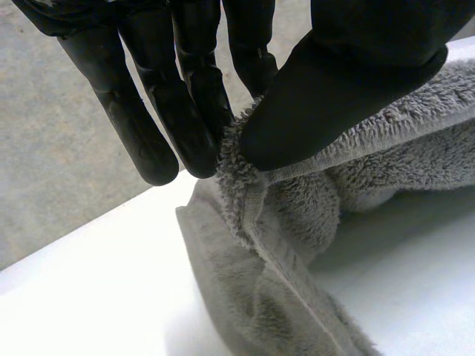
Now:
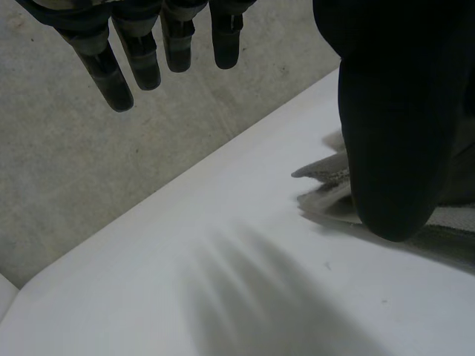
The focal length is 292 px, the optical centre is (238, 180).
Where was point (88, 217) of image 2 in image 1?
[61, 217]
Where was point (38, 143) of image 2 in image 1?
[16, 136]
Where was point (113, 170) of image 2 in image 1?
[92, 171]
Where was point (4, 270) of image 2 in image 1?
out of view
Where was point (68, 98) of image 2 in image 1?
[53, 93]
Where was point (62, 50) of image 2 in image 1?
[52, 44]
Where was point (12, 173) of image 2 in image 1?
out of view
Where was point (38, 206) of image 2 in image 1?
[8, 201]
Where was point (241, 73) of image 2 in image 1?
[233, 85]
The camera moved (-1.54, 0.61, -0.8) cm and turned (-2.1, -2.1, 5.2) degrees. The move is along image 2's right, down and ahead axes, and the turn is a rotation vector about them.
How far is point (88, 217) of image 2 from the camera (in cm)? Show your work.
Match in image 1: (61, 217)
Lens distortion: small
Corrected for the turn = (61, 217) rotated by (2.1, 2.1, -5.2) degrees = (80, 221)
Shift in x = 80 - 88 = -8 px, too small to triangulate
Estimated depth ≈ 63.3 cm
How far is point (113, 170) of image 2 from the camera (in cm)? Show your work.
Match in image 1: (92, 171)
Lens distortion: small
Corrected for the turn = (92, 171) rotated by (2.1, 2.1, -5.2) degrees = (104, 173)
Shift in x = 104 - 113 = -9 px, too small to triangulate
Estimated depth ≈ 63.6 cm
